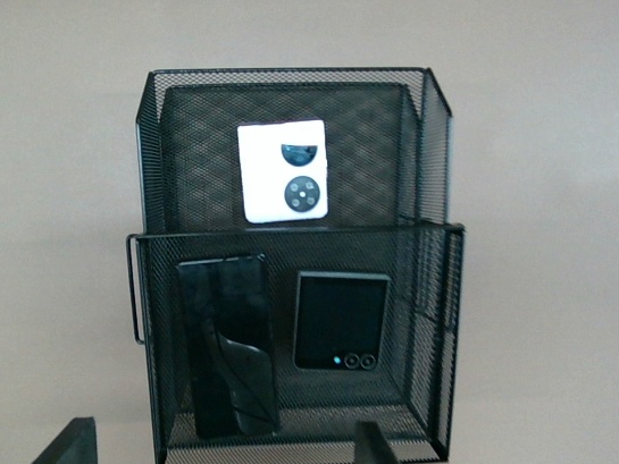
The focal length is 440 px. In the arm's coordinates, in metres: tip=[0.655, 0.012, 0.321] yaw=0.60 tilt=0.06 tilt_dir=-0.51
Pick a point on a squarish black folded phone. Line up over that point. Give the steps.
Squarish black folded phone: at (341, 321)
Going straight down, the gripper lands at: (236, 304)
Offset right in the picture ≈ 0.084 m
Offset up in the picture ≈ -0.015 m
Picture right, in the arm's axes = (cos(yaw), sin(yaw)) = (cos(0.60), sin(0.60)) = (0.825, 0.565)
Picture up, in the arm's axes = (-sin(yaw), cos(yaw)) = (-0.565, 0.825)
Move = offset right * picture right + offset up * picture up = 0.084 * (0.825, 0.565) + (-0.015) * (-0.565, 0.825) = (0.078, 0.035) m
Goal = tip + move = (0.655, 0.012) + (0.078, 0.035) = (0.733, 0.047) m
Length of the move = sqrt(0.078^2 + 0.035^2) = 0.085 m
Lined up before the move (within 0.02 m)? 0.085 >= 0.02, so no
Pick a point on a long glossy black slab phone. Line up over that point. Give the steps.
Long glossy black slab phone: at (227, 345)
Going straight down, the gripper lands at: (236, 304)
Offset right in the picture ≈ -0.008 m
Offset up in the picture ≈ -0.035 m
Picture right, in the arm's axes = (cos(yaw), sin(yaw)) = (cos(0.60), sin(0.60)) = (0.825, 0.565)
Picture up, in the arm's axes = (-sin(yaw), cos(yaw)) = (-0.565, 0.825)
Move = offset right * picture right + offset up * picture up = -0.008 * (0.825, 0.565) + (-0.035) * (-0.565, 0.825) = (0.013, -0.033) m
Goal = tip + move = (0.655, 0.012) + (0.013, -0.033) = (0.668, -0.021) m
Length of the move = sqrt(0.013^2 + (-0.033)^2) = 0.035 m
Lined up before the move (within 0.02 m)? 0.035 >= 0.02, so no
